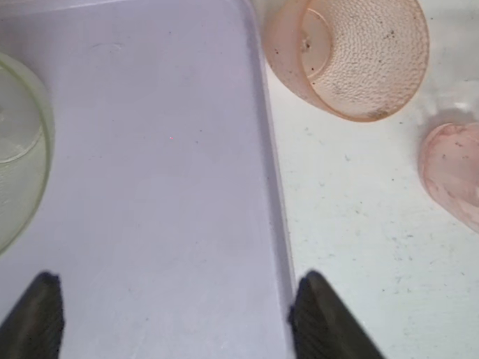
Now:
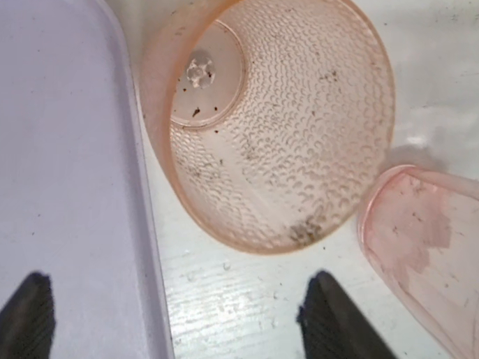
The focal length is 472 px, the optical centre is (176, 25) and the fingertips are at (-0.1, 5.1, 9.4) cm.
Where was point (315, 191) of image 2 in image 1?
[382, 99]
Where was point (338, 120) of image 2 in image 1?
[396, 60]
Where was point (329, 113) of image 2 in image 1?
[390, 58]
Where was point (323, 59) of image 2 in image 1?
[385, 25]
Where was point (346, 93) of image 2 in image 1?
[400, 42]
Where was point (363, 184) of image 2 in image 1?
[411, 90]
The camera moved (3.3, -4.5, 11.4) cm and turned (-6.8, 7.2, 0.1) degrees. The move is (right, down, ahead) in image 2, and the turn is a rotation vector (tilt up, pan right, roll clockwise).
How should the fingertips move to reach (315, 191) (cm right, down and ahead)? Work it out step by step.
In image 1: (382, 99)
Lens distortion: small
Without the rotation = (382, 99) rotated by (6.8, -7.2, -0.1) degrees = (313, 40)
Shift in y = 40 - 191 = -151 px
Pixels from centre = 40 - 25 = 15 px
Depth = (focal length · move down - pixels from centre · move ahead) / shift = (472 · (-4.5) - 15 · 11.4) / (-151) = (-2124 - 171) / (-151) = -2295 / (-151) = 15.2 cm
Right of the camera ≈ 4.5 cm
Down from the camera ≈ 5.0 cm
From the fingertips = (right, down, depth) - fingertips = (4.5, 5.0, 15.2) - (-0.1, 5.1, 9.4) = (4.6, -0.1, 5.8) cm
Between the fingers? no
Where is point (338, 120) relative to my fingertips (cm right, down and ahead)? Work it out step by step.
In image 1: (396, 60)
Lens distortion: small
Without the rotation = (396, 60) rotated by (6.8, -7.2, -0.1) degrees = (327, 3)
Shift in y = 3 - 120 = -117 px
Pixels from centre = 3 - 25 = -22 px
Depth = (focal length · move down - pixels from centre · move ahead) / shift = (472 · (-4.5) - (-22) · 11.4) / (-117) = (-2124 - (-250.8)) / (-117) = -1873.2 / (-117) = 16.0 cm
Right of the camera ≈ 5.5 cm
Down from the camera ≈ 3.0 cm
From the fingertips = (right, down, depth) - fingertips = (5.5, 3.0, 16.0) - (-0.1, 5.1, 9.4) = (5.6, -2.1, 6.6) cm
Between the fingers? no
